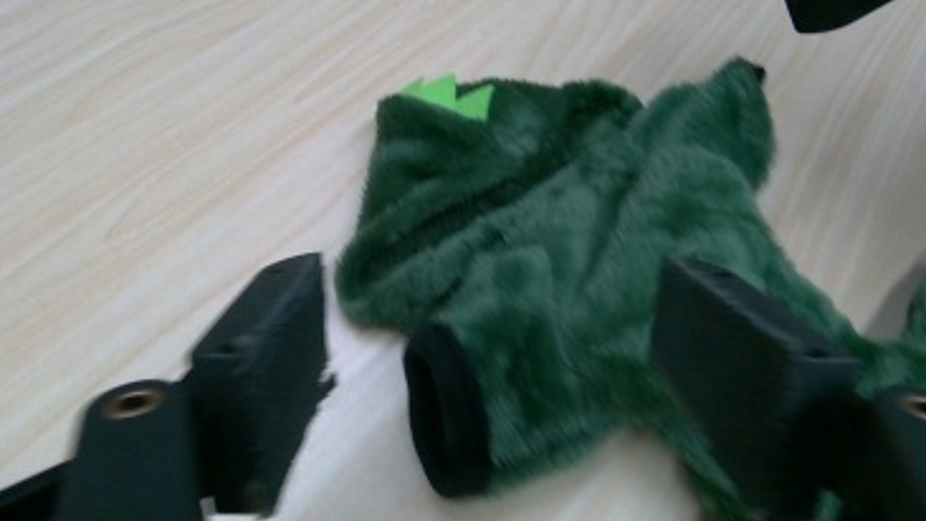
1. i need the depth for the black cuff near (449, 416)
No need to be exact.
15 cm
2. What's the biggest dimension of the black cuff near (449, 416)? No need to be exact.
5 cm
